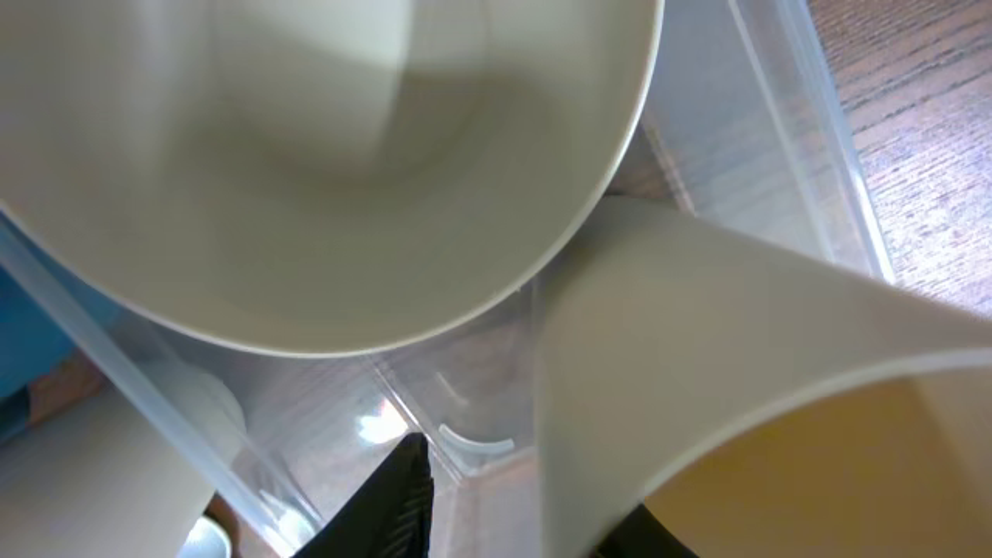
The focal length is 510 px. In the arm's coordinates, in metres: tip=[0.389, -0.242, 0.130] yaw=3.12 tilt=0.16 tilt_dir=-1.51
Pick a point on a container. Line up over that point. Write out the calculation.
Container: at (741, 121)
Spot straight below the gripper: (500, 265)
Offset right in the picture ≈ 0.099 m
Offset up in the picture ≈ 0.063 m
Picture right, in the arm's axes = (cos(yaw), sin(yaw)) = (cos(3.12), sin(3.12)) = (-1.000, 0.022)
Picture up, in the arm's axes = (-sin(yaw), cos(yaw)) = (-0.022, -1.000)
Move = offset right × picture right + offset up × picture up = 0.099 × (-1.000, 0.022) + 0.063 × (-0.022, -1.000) = (-0.100, -0.061) m
Goal = tip + move = (0.389, -0.242) + (-0.100, -0.061) = (0.289, -0.303) m
Length of the move = √((-0.100)² + (-0.061)²) = 0.117 m
Lined up already (within 0.02 m)? 0.117 ≥ 0.02, so no
